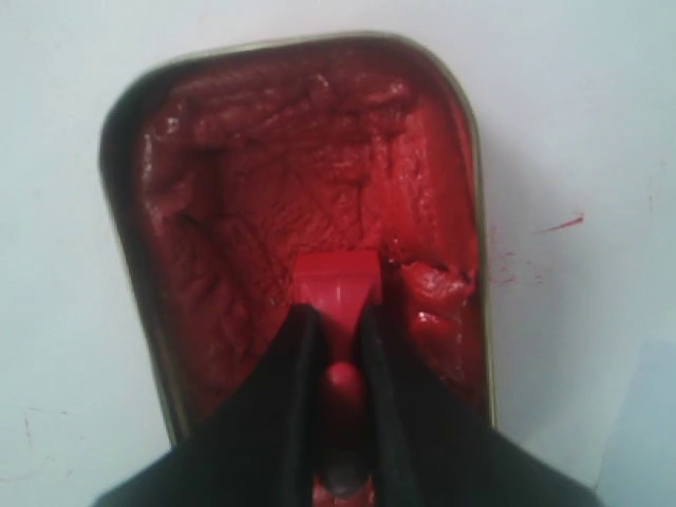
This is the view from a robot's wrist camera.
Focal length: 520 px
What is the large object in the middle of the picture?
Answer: It is an open, round-cornered container with a thin metallic rim, holding a thick, glossy paste.
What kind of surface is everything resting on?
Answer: A white, flat surface
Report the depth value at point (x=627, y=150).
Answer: 4.6 in
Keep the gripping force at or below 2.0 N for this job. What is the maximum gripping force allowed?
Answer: 2.0 N
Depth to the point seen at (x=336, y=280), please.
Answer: 4.4 in
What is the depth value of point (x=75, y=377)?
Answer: 5.4 in
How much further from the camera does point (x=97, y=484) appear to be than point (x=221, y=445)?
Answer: 3.0 in
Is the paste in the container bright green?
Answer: No, the paste in the container is red.
